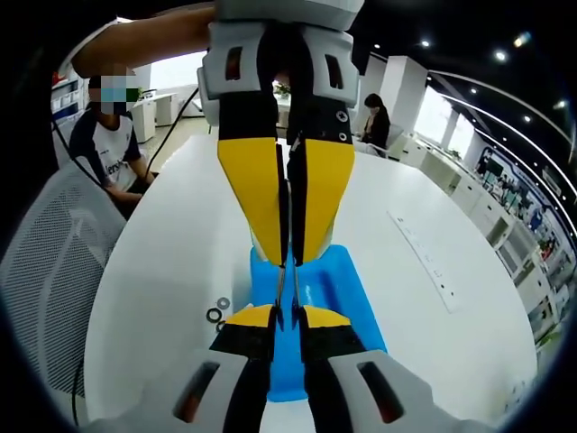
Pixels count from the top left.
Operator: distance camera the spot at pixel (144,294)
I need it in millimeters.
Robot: The distance between the lens and the spot at pixel (144,294) is 177 millimeters.
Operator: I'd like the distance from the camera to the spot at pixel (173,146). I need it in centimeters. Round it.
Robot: The range from the camera to the spot at pixel (173,146) is 223 centimeters.
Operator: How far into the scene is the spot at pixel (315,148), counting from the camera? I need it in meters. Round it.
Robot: Looking through the camera, the spot at pixel (315,148) is about 0.07 meters away.
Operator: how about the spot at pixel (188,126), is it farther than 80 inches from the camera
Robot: yep
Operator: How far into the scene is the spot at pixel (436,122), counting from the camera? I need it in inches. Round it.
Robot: In this image, the depth of the spot at pixel (436,122) is roughly 132 inches.
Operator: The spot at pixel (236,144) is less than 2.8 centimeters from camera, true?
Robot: nope
